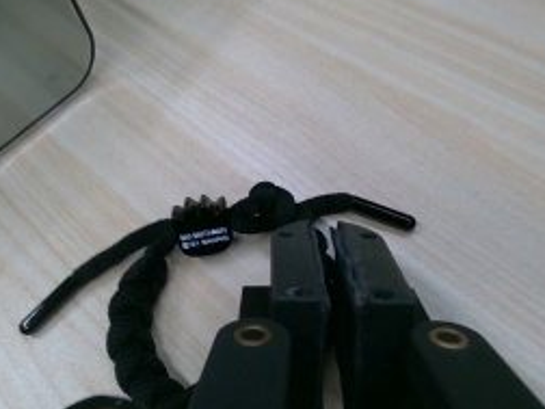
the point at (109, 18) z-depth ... 17.5 cm
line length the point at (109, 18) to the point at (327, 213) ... 11.3 cm
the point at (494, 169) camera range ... 13.2 cm
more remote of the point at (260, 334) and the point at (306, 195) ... the point at (306, 195)
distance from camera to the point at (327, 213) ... 12.8 cm
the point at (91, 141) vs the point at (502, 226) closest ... the point at (502, 226)
